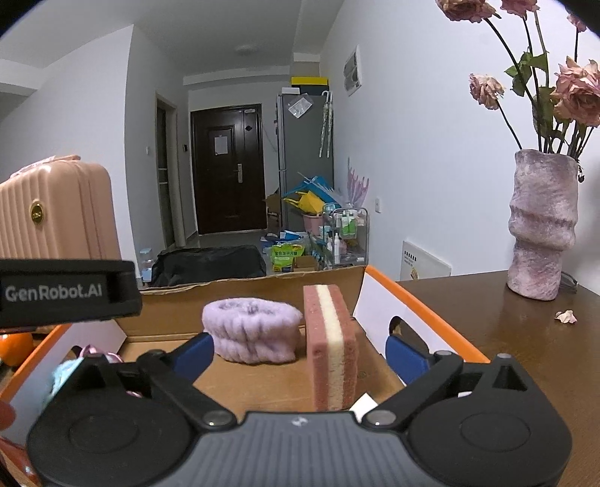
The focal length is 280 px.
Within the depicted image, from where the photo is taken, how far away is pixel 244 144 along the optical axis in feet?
13.484

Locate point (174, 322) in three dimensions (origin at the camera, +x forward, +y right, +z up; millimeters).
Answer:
(295, -146, -60)

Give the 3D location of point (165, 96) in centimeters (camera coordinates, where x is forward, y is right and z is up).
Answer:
(280.2, -176.3, 226.8)

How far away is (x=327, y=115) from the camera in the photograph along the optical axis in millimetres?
2518

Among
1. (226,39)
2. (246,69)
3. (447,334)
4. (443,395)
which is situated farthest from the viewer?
(246,69)

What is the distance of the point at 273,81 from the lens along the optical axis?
3.749 m

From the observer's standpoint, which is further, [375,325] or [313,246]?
[313,246]

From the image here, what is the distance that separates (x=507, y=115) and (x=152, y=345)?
0.941 meters

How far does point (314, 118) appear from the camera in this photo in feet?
8.329

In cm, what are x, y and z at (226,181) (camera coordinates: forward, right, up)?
(428.3, -121.4, 144.1)

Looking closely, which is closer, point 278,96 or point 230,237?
point 278,96

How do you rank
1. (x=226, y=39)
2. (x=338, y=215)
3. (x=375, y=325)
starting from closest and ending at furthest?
1. (x=375, y=325)
2. (x=338, y=215)
3. (x=226, y=39)

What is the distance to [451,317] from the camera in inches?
12.79

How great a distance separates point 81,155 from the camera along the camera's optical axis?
74.56 inches

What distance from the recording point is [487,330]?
28.5 centimetres

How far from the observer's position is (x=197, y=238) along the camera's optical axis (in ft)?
14.204

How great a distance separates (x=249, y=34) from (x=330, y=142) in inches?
68.42

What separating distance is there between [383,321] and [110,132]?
2793mm

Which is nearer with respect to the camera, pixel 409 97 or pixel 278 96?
pixel 409 97

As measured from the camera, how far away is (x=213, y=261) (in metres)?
1.078

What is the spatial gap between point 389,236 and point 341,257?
0.481 meters

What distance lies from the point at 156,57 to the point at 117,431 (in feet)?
12.443

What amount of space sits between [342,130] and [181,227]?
2554 mm
